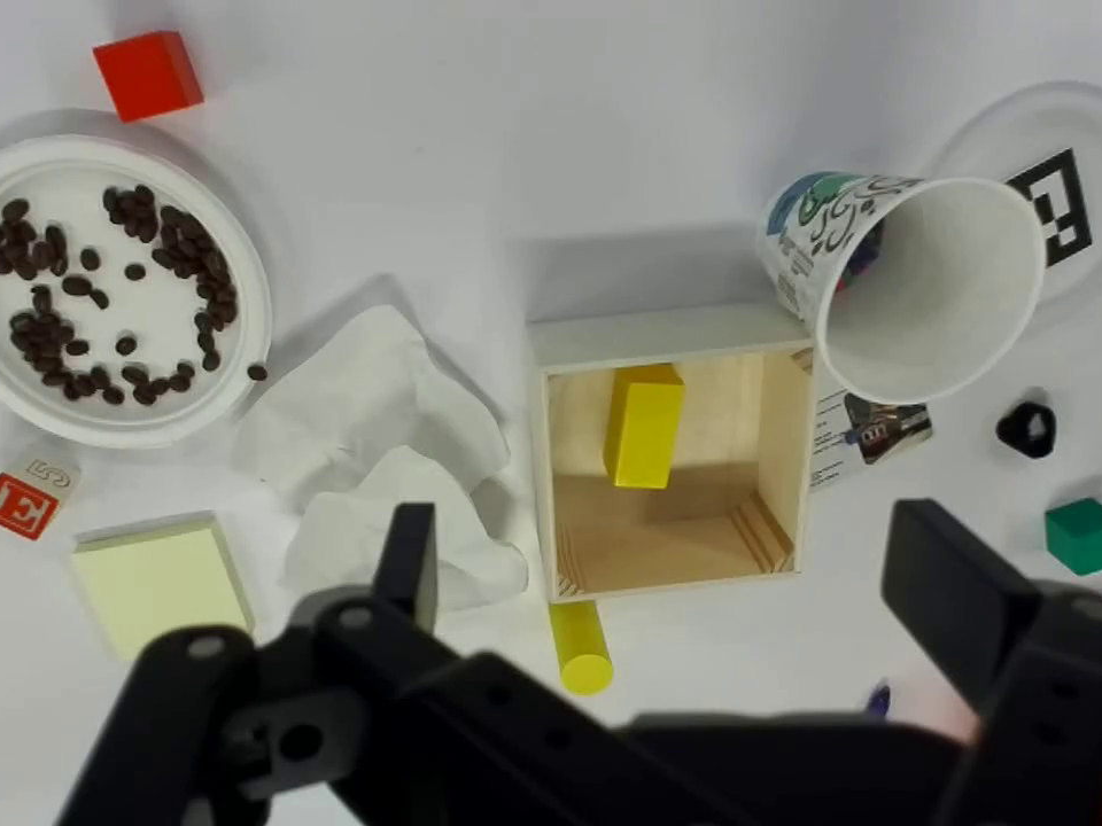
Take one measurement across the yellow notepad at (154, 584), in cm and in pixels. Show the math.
True size ~ 8.9 cm
Edges: (85, 602), (234, 565)
Size in pixels = sqrt((234 - 85)**2 + (602 - 565)**2) = 154 px
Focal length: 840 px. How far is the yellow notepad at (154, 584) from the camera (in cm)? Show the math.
Distance = focal length * true size / size in pixels = 840 * 8.9 / 154 = 48.5 cm
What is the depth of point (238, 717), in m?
0.103
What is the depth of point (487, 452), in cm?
46.3
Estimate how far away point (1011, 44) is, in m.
0.394
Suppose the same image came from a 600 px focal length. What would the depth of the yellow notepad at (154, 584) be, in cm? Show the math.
Distance = focal length * true size / size in pixels = 600 * 8.9 / 154 = 34.7 cm
